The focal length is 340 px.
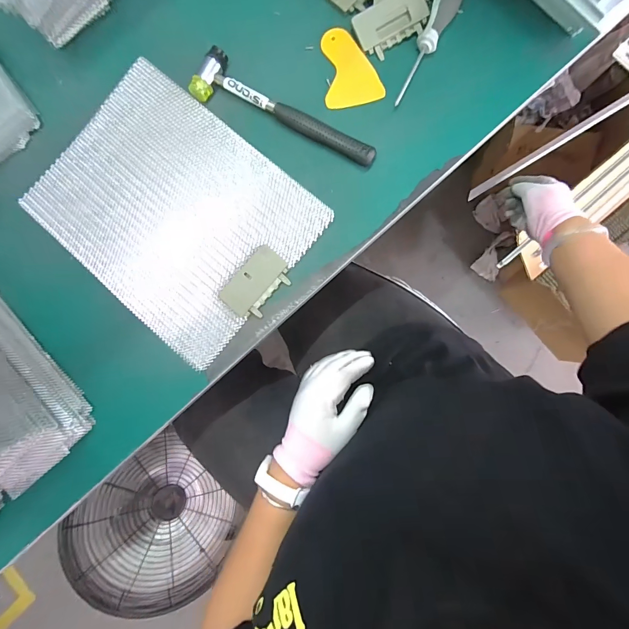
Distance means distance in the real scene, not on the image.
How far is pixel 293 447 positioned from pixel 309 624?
0.165 metres

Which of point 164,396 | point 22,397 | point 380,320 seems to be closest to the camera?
point 22,397

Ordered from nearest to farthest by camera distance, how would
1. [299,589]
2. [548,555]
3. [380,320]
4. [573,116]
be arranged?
1. [548,555]
2. [299,589]
3. [380,320]
4. [573,116]

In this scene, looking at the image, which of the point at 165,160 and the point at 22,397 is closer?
the point at 22,397

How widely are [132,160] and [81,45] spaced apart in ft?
0.580

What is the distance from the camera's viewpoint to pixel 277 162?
415 mm

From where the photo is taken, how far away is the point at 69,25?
423mm

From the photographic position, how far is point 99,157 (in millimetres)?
439

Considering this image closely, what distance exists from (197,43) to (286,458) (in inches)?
20.76

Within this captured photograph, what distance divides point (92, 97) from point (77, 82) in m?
0.024

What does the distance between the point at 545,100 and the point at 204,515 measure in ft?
4.387

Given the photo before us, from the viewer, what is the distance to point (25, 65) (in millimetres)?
446

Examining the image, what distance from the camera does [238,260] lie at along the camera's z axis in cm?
41.6

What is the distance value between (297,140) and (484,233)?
906 millimetres

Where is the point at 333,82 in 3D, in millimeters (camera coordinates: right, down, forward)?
(24, -285, 418)

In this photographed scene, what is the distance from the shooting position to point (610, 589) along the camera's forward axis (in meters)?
0.170

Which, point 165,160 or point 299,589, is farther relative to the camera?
point 165,160

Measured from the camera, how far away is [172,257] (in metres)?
0.424

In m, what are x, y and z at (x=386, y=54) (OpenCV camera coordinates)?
(0.088, -0.316, 0.414)

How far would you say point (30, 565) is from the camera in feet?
3.664

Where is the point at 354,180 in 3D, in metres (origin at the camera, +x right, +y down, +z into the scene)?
(0.048, -0.163, 0.415)

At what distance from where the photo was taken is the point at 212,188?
42.4 centimetres

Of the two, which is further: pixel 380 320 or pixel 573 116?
pixel 573 116
